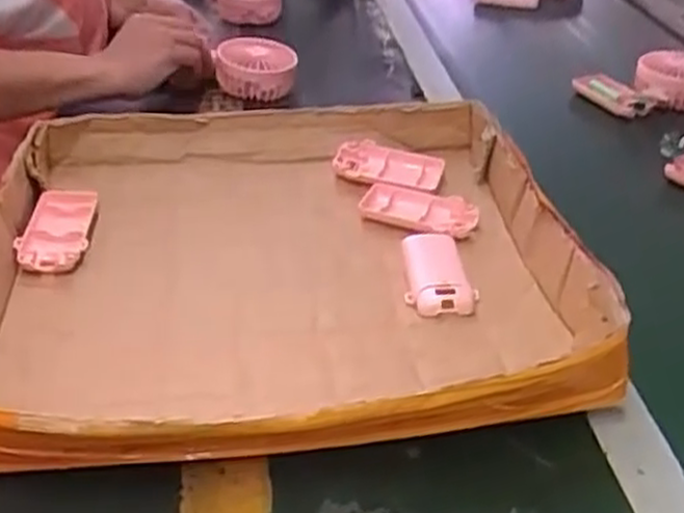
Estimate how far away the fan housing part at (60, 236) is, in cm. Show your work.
Edges: (13, 241), (90, 241)
Real size ≈ 6.0 cm
Size in pixels = 90 - 13 = 77 px
Focal length ≈ 800 px
Depth = focal length × real size / size in pixels = 800 × 6.0 / 77 = 62.3 cm
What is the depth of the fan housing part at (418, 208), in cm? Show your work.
Edges: (360, 200), (478, 221)
Real size ≈ 10.0 cm
Size in pixels = √((478 - 360)² + (221 - 200)²) = 120 px
Depth = focal length × real size / size in pixels = 800 × 10.0 / 120 = 66.7 cm
